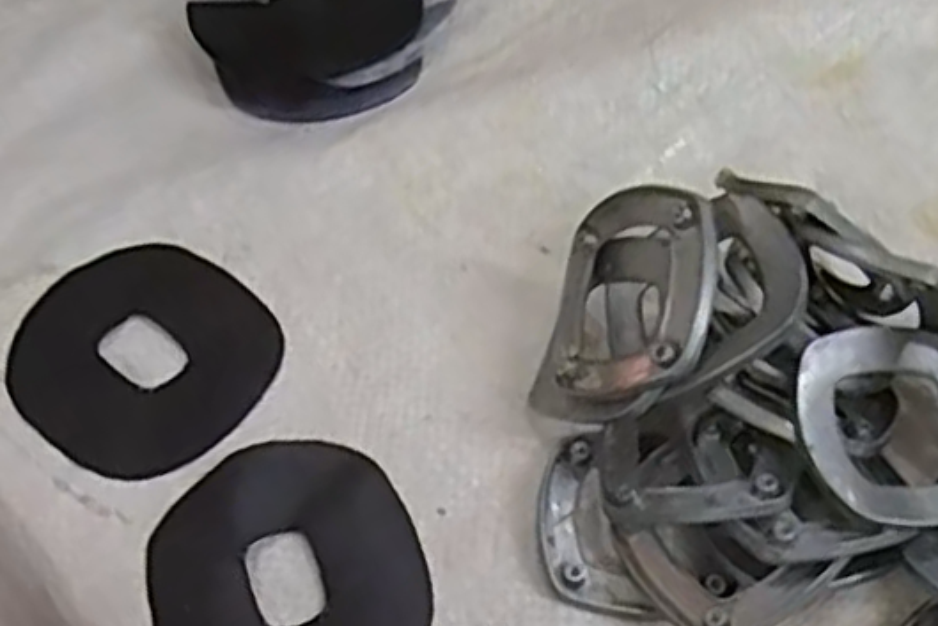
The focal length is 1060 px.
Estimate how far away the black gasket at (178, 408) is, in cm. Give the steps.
Edges: (224, 269), (57, 450)
Actual size ~ 7.9 cm
Apparent size = sqrt((224 - 57)**2 + (450 - 269)**2) = 246 px
Distance = focal length * actual size / apparent size = 1060 * 7.9 / 246 = 34.0 cm
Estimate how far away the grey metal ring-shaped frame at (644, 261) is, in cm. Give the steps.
Edges: (659, 186), (615, 404)
Actual size ~ 6.5 cm
Apparent size = sqrt((659 - 615)**2 + (404 - 186)**2) = 222 px
Distance = focal length * actual size / apparent size = 1060 * 6.5 / 222 = 31.0 cm
